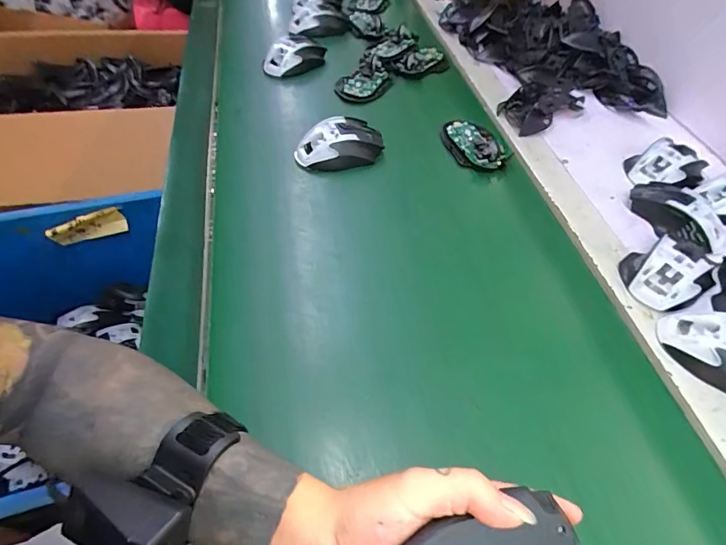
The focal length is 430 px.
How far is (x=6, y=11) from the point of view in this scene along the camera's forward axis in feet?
5.114

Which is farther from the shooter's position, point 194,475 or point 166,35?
point 166,35

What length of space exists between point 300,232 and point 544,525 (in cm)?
34.7

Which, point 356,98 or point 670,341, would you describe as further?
point 356,98

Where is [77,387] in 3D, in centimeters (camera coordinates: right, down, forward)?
(-18.0, 7.2, 26.8)

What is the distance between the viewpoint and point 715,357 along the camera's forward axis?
37.6cm

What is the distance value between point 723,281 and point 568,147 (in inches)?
10.08

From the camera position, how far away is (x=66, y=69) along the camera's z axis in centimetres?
101.5

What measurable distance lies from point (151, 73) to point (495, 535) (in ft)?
3.853

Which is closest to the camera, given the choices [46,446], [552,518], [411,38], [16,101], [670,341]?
[552,518]

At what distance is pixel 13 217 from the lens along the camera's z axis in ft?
2.353

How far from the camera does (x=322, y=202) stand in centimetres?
51.4

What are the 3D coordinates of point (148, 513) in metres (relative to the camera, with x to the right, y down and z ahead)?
(-0.109, 0.122, 0.216)

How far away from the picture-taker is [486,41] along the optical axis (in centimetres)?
76.8

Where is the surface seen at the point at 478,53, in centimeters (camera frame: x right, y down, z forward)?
(20.4, -38.4, 74.9)

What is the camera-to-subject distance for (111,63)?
40.37 inches

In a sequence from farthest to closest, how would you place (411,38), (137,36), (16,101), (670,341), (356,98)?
(137,36) > (16,101) > (411,38) > (356,98) > (670,341)

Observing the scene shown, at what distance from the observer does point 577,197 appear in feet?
1.768

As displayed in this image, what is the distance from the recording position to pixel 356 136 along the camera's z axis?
546mm

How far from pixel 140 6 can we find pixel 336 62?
1.047 metres

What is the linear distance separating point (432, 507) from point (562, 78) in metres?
0.718

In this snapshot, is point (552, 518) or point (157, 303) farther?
point (157, 303)

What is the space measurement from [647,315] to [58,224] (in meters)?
0.851
